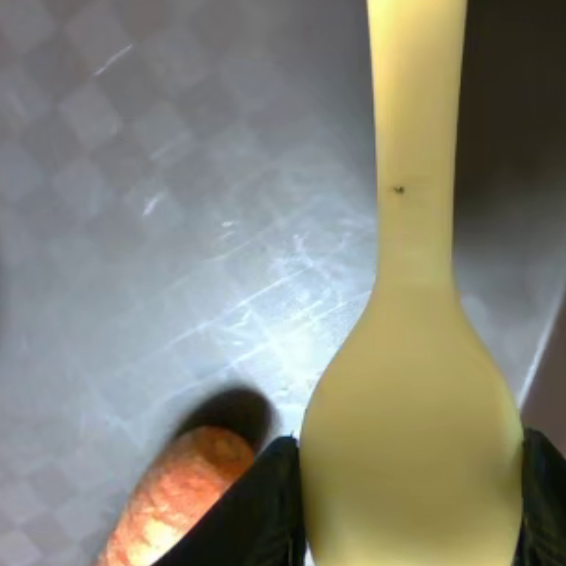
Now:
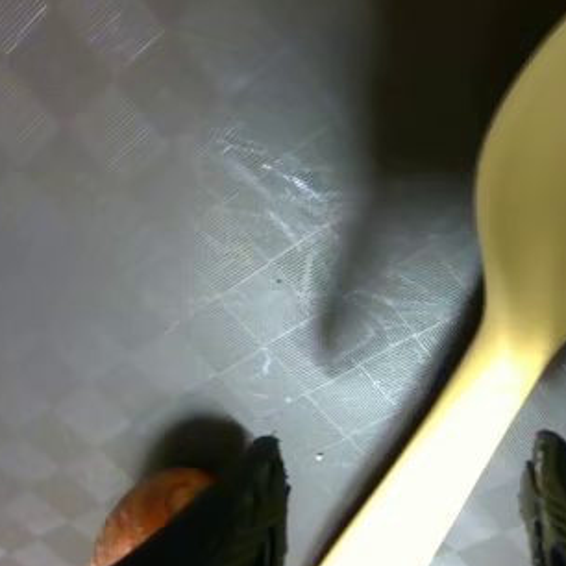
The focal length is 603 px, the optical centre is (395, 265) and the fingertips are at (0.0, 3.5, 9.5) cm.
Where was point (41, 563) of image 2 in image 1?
[20, 506]
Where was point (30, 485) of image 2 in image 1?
[31, 425]
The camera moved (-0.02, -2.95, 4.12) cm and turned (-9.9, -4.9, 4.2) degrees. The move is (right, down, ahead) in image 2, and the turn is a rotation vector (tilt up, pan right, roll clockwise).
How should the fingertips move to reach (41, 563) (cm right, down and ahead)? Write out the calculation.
Match in image 1: (20, 506)
Lens distortion: small
Without the rotation = (20, 506) rotated by (9.9, 4.9, -4.2) degrees = (118, 406)
Shift in y = 406 - 563 = -157 px
Pixels from centre = 406 - 265 = 141 px
Depth = (focal length * move down - pixels from centre * move ahead) / shift = (603 * (-2.95) - 141 * 4.12) / (-157) = (-1778.85 - 580.92) / (-157) = -2359.77 / (-157) = 15.0 cm
Right of the camera = (x - centre x) * depth / focal length = (41 - 395) * 15.0 / 603 = -8.8 cm
Down from the camera = (y - centre y) * depth / focal length = (563 - 265) * 15.0 / 603 = 7.4 cm
Offset = (right, down, depth) - fingertips = (-8.8, 7.4, 15.0) - (0.0, 3.5, 9.5) = (-8.8, 3.9, 5.5) cm
Would the fingertips close on that exact spot? no
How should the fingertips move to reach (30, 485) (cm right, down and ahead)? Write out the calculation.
Match in image 1: (31, 425)
Lens distortion: small
Without the rotation = (31, 425) rotated by (9.9, 4.9, -4.2) degrees = (116, 335)
Shift in y = 335 - 485 = -150 px
Pixels from centre = 335 - 265 = 70 px
Depth = (focal length * move down - pixels from centre * move ahead) / shift = (603 * (-2.95) - 70 * 4.12) / (-150) = (-1778.85 - 288.4) / (-150) = -2067.25 / (-150) = 13.8 cm
Right of the camera ~ -8.5 cm
Down from the camera ~ 5.1 cm
Offset = (right, down, depth) - fingertips = (-8.5, 5.1, 13.8) - (0.0, 3.5, 9.5) = (-8.5, 1.6, 4.3) cm
Would the fingertips close on that exact spot? no
